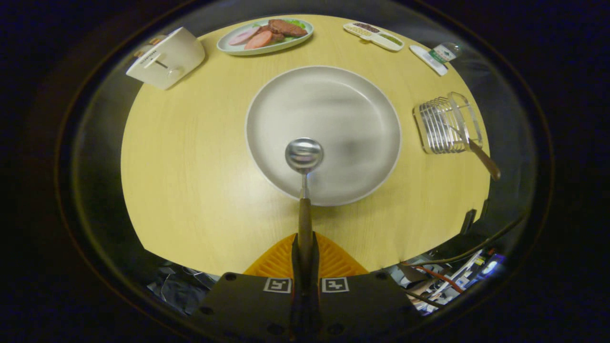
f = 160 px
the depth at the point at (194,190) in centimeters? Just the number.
21
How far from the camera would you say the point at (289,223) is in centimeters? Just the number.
22
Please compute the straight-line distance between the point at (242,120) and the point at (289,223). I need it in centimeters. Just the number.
19
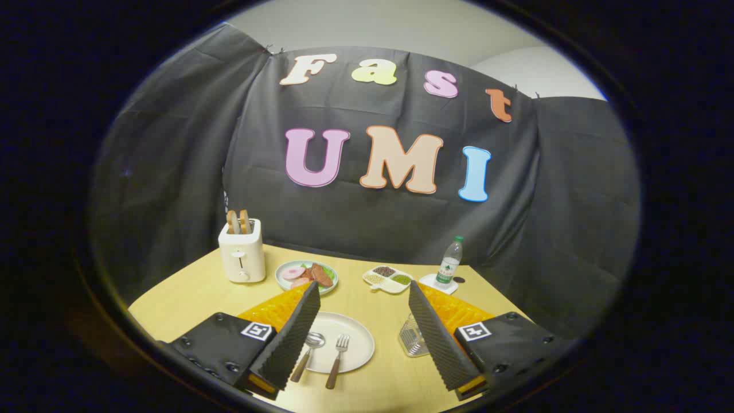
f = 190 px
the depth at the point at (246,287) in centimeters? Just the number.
43
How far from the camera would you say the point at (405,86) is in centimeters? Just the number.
70
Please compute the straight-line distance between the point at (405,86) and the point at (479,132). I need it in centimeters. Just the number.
45
